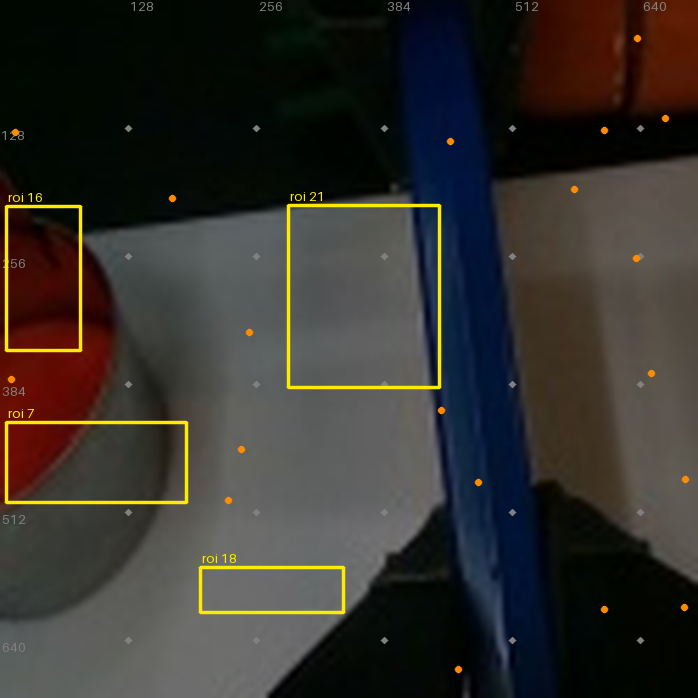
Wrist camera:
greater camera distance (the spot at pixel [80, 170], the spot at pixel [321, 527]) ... The spot at pixel [80, 170]
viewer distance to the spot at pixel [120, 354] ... 18 cm
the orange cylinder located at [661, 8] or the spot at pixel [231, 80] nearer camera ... The orange cylinder located at [661, 8]
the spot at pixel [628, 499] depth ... 18 cm
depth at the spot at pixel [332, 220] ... 23 cm
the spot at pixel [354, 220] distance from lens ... 23 cm
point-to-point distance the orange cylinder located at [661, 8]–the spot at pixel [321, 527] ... 12 cm
